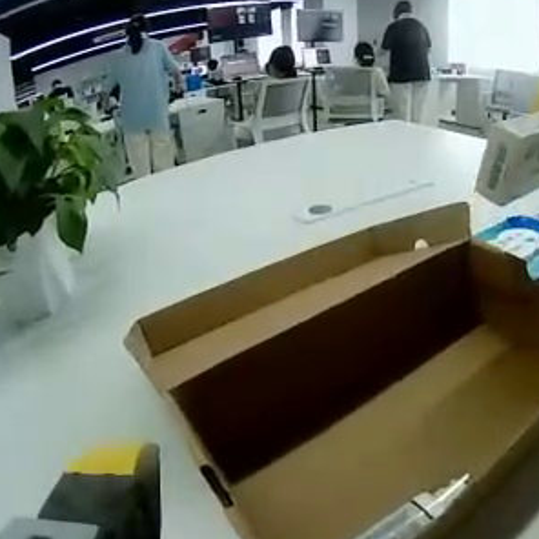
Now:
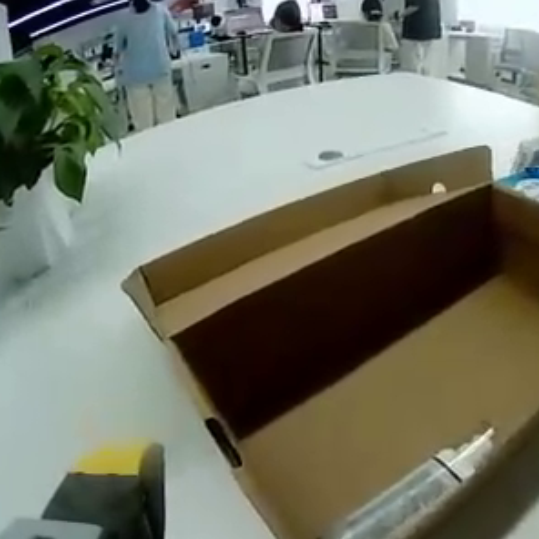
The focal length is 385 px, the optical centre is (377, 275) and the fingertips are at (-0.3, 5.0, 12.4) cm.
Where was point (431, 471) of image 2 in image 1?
[409, 513]
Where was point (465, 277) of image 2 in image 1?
[446, 329]
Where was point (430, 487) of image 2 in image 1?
[408, 528]
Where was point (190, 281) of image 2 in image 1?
[186, 333]
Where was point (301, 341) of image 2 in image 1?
[289, 394]
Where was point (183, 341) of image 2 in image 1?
[179, 394]
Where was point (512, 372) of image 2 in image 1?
[488, 419]
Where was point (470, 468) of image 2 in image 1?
[446, 511]
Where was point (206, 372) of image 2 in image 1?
[201, 423]
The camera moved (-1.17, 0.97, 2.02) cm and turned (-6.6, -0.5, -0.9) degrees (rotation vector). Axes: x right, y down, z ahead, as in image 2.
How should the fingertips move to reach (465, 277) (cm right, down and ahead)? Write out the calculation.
Match in image 1: (446, 329)
Lens distortion: small
Corrected for the turn = (446, 329) rotated by (6.6, 0.5, 0.9) degrees = (448, 285)
Disparity in x = 448 - 465 = -17 px
Pixels from centre = 448 - 377 = 71 px
Depth = (focal length * move right - pixels from centre * move ahead) / disparity = (385 * (-1.17) - 71 * 2.02) / (-17) = (-450.45 - 143.42) / (-17) = -593.87 / (-17) = 34.9 cm
Right of the camera = (x - centre x) * depth / focal length = (465 - 377) * 34.9 / 385 = 8.0 cm
Down from the camera = (y - centre y) * depth / focal length = (277 - 275) * 34.9 / 385 = 0.2 cm
Offset = (right, down, depth) - fingertips = (8.0, 0.2, 34.9) - (-0.3, 5.0, 12.4) = (8.3, -4.8, 22.5) cm
Between the fingers? no
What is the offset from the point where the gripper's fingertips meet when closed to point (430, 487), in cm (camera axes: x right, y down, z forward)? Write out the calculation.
Match in image 1: (408, 528)
Lens distortion: too large to triangulate
Depth by eye ~ 18.2 cm
Right of the camera ~ 2.8 cm
Down from the camera ~ 11.3 cm
Offset = (right, down, depth) - fingertips = (2.8, 11.3, 18.2) - (-0.3, 5.0, 12.4) = (3.1, 6.3, 5.8) cm
Between the fingers? no
